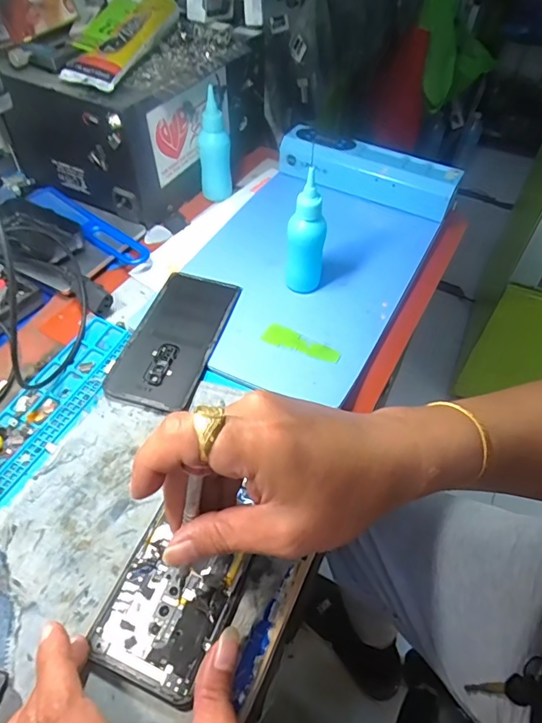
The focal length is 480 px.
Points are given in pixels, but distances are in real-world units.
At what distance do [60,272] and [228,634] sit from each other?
34.7cm

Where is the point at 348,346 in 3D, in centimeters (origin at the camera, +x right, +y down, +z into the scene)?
(6.9, -1.3, 42.5)

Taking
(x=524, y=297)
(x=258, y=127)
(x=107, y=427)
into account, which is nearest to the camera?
(x=107, y=427)

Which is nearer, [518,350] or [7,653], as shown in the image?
[7,653]

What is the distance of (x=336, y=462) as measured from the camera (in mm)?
226

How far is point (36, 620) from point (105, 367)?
190 millimetres

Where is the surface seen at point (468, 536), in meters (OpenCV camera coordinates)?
(0.222, 0.197, 0.536)

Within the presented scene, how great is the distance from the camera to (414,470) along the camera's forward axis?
0.252 meters

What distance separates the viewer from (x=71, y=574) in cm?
30.8

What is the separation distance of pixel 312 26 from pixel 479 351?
80.8cm

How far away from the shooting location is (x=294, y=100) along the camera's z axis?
819mm

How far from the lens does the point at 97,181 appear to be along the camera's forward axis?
0.508 meters

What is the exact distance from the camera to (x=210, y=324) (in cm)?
43.6

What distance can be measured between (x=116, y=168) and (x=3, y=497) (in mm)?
324

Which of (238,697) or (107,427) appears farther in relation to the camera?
(107,427)

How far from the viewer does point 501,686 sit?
1.534 ft

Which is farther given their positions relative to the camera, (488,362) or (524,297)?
(488,362)

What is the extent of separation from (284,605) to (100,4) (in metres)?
0.638

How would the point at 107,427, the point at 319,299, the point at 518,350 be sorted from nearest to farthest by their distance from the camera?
the point at 107,427
the point at 319,299
the point at 518,350

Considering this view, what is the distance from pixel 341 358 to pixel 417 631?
0.361m

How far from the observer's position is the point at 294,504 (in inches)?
8.64

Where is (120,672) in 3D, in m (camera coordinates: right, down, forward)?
(-0.085, 0.175, 0.269)

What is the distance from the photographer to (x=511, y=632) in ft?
1.544
